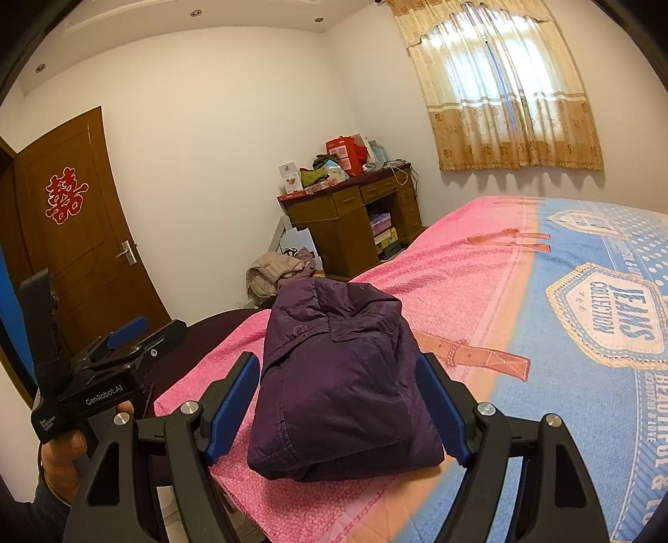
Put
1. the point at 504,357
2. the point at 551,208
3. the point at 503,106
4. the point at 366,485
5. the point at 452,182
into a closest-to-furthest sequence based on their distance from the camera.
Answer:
the point at 366,485 → the point at 504,357 → the point at 551,208 → the point at 503,106 → the point at 452,182

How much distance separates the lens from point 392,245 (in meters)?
2.152

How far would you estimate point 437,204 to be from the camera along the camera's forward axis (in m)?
2.178

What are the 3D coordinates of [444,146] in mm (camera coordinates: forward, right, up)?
(1814, 901, 1048)

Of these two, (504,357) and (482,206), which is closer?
(504,357)

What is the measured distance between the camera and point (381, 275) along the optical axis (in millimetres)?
647

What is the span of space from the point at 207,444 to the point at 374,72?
8.857 feet

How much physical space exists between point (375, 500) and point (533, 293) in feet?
1.527

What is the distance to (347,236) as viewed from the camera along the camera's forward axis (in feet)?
5.587

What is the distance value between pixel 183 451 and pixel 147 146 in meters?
1.867

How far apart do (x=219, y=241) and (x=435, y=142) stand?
6.108ft

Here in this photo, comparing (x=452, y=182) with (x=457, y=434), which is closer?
(x=457, y=434)

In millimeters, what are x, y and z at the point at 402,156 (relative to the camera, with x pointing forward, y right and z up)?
(2182, 630, 1085)

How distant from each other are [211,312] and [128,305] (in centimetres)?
61.0

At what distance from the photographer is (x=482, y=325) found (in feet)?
1.250

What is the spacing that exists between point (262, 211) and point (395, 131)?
1409 millimetres

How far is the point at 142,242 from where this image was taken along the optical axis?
4.180 ft

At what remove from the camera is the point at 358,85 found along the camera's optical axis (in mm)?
2065

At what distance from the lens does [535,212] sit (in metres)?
0.802

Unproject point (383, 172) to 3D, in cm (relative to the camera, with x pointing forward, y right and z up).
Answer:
(192.4, 39.2, 79.2)

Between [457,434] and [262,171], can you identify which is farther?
[262,171]

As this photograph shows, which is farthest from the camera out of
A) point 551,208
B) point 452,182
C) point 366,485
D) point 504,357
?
point 452,182

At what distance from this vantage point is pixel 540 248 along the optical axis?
0.544 m
